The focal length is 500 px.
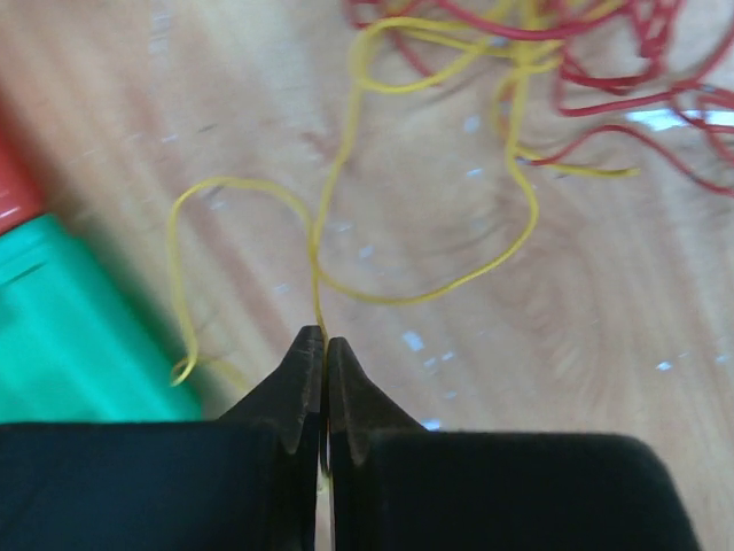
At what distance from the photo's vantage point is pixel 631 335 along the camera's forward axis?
15.8 centimetres

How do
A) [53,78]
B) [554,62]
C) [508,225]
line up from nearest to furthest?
[554,62], [508,225], [53,78]

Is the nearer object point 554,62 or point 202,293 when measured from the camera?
point 554,62

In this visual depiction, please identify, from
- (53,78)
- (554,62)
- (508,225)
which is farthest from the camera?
(53,78)

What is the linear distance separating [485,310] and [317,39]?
10.1 centimetres

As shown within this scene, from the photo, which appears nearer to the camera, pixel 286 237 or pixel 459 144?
pixel 459 144

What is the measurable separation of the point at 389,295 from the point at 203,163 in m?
0.08

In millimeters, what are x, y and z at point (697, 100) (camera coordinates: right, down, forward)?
(80, -42, 125)

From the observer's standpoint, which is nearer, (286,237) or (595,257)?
(595,257)

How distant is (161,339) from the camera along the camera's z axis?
22.8cm

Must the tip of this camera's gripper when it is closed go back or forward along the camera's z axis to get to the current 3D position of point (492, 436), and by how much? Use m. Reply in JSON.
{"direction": "back", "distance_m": 0.114}

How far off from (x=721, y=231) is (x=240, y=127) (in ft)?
0.47

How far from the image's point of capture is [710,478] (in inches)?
6.79

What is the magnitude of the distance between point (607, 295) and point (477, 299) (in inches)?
1.51

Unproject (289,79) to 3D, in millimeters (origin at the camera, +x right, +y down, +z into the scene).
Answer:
(-24, -61, 153)

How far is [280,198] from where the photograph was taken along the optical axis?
6.82 inches

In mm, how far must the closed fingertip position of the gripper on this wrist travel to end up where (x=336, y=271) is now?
38

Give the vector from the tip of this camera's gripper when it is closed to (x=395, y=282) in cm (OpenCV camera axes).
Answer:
(2.2, -1.7, 2.7)

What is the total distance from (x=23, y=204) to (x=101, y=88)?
0.171ft

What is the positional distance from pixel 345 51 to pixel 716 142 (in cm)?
9.9

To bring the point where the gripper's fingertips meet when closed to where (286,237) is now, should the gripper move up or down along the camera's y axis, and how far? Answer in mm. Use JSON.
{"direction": "up", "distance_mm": 34}

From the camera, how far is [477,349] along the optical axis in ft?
0.58

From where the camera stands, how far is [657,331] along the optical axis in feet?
0.51

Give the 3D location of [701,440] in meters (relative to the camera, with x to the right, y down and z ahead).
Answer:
(0.108, 0.053, 0.167)

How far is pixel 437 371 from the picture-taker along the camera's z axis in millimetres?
187

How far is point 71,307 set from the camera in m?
0.18

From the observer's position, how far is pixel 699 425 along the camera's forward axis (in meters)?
0.17
